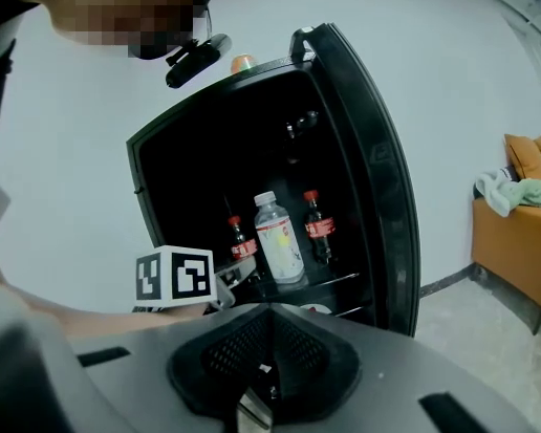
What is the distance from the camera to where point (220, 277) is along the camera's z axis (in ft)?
0.680

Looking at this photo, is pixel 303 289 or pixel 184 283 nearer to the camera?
pixel 184 283

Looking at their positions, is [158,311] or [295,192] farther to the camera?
[295,192]

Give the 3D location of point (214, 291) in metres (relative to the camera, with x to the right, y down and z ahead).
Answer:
(-0.070, 0.092, 0.175)

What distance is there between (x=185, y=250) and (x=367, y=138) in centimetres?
24.8

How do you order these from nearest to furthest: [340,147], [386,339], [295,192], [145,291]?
[386,339], [145,291], [340,147], [295,192]

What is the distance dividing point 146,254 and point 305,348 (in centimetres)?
19.1

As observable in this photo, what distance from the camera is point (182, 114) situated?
21.3cm

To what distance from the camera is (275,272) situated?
0.982ft

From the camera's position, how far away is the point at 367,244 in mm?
202

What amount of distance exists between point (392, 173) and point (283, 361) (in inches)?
8.21

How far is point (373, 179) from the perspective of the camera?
16.9 centimetres

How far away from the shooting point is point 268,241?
28.8 cm

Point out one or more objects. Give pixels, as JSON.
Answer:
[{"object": "orange sofa", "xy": [525, 238]}, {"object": "black fridge", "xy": [255, 144]}]

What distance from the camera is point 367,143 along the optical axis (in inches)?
6.29

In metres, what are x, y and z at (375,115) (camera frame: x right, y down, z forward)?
(0.118, -0.117, 0.143)

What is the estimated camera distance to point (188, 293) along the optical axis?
0.488 ft

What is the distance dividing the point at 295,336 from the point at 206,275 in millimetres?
138
